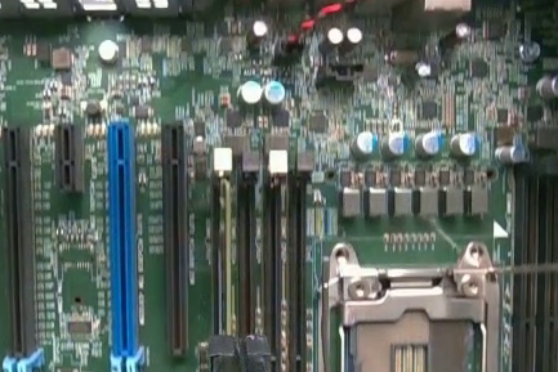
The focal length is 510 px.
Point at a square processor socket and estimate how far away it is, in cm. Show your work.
Pixel: (422, 326)
Opposite edges: (340, 337), (500, 337)
Size in pixels = 500 - 340 = 160 px
Actual size ≈ 6.9 cm
Distance = focal length × actual size / size in pixels = 510 × 6.9 / 160 = 22.0 cm
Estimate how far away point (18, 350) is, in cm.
19.8
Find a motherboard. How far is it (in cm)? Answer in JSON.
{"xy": [135, 191], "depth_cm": 20.5}
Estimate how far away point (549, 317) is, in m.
0.211
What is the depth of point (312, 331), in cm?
20.9
